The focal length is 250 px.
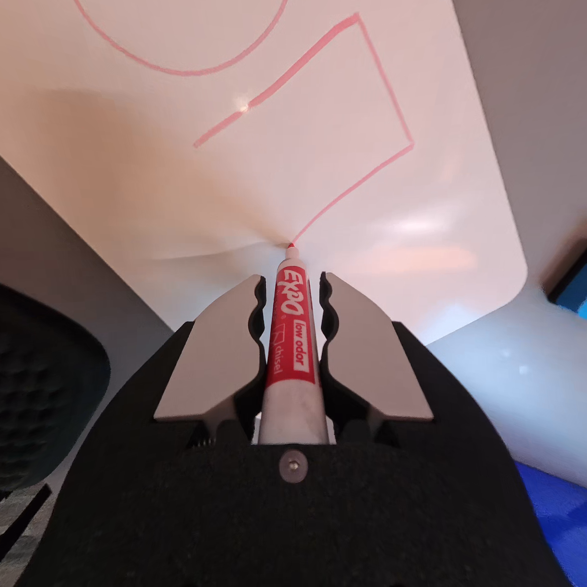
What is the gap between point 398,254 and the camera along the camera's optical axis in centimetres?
16.2

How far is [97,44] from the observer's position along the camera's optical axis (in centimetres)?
11.8

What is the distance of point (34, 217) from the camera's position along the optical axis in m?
0.145

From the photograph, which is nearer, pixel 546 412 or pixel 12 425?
pixel 12 425

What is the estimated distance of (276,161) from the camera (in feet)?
0.458

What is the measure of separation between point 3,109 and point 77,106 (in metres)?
0.037

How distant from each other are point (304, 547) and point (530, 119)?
213mm

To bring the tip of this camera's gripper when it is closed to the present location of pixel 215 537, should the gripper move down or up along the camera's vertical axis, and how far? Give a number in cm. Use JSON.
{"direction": "down", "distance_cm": 4.9}

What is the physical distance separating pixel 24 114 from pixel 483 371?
0.342 metres

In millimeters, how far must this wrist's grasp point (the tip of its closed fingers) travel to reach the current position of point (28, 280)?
172

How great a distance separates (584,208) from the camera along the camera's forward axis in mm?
156

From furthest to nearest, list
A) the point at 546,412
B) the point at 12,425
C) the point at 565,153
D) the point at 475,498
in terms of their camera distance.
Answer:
the point at 546,412 → the point at 12,425 → the point at 565,153 → the point at 475,498

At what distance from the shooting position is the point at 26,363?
160mm

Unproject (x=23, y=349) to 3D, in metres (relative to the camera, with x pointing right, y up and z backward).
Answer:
(-0.172, -0.036, -0.157)

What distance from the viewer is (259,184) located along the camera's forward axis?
144 mm

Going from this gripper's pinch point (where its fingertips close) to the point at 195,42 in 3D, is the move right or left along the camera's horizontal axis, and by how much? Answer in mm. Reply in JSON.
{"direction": "left", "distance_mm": 47}

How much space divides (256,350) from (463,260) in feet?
0.517

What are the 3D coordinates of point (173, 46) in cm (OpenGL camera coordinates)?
(-5.8, 12.0, -11.9)

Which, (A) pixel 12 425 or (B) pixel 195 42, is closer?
(B) pixel 195 42

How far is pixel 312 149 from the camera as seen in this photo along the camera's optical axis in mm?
138

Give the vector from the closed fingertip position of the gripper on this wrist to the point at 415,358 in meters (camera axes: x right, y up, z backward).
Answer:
(0.039, -0.029, 0.066)

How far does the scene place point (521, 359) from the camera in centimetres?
19.9

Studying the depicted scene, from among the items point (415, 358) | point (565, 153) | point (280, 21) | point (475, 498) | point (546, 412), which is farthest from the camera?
point (546, 412)

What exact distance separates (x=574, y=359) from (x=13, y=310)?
0.408m

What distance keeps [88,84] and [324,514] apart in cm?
19.7

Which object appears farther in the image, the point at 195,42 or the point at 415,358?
the point at 195,42

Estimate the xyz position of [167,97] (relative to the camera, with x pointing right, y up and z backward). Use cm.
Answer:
(-6.5, 10.1, -12.7)
